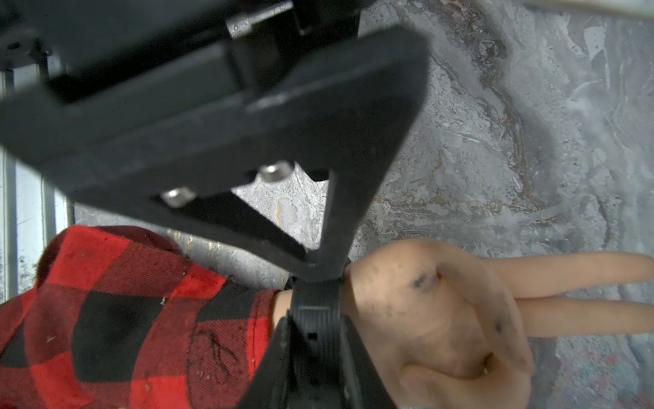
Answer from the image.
When pixel (357, 311) and pixel (470, 131) are compared by camera distance, the farther is pixel (470, 131).
Of pixel (480, 62) and pixel (224, 267), the more distant from the viewpoint is pixel (480, 62).
The camera sees pixel (541, 205) at a depth of 18.8 cm.
In this image, the depth of pixel (389, 218) is roughly 18.4 cm.
The distance between the lens and pixel (519, 83) is 20.7 cm.
Pixel (357, 311) lies at a distance from pixel (389, 218) of about 8.6 cm.
The actual distance between pixel (480, 62) and pixel (519, 83) is close to 3.9 cm.
